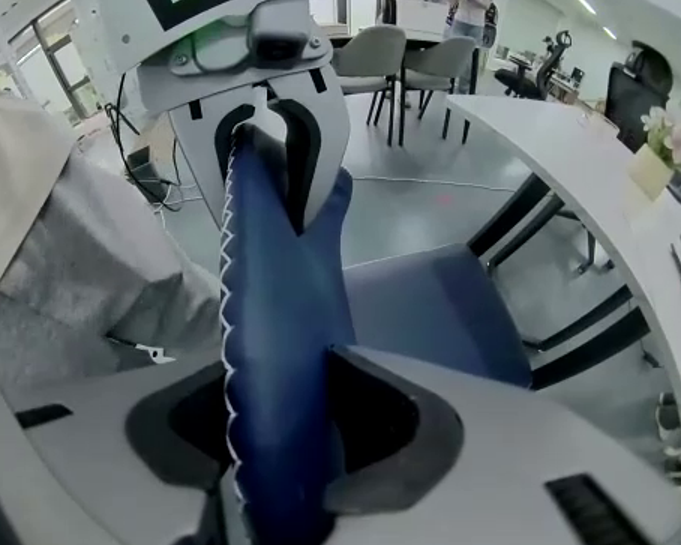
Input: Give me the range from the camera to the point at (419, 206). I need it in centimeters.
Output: 124.2
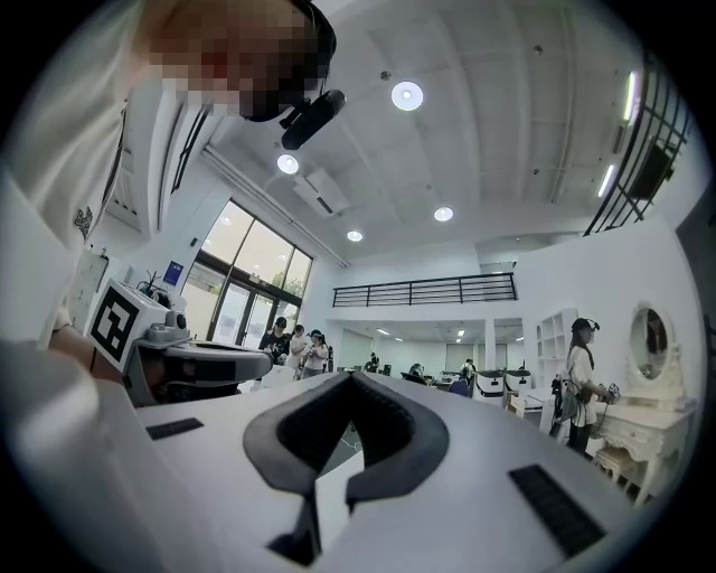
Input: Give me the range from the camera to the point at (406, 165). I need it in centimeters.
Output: 377.7
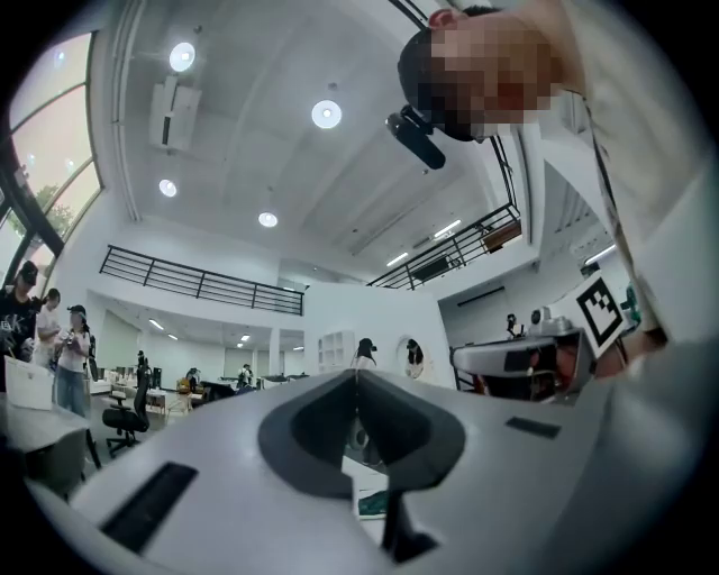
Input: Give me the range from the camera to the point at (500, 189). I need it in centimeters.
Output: 335.0
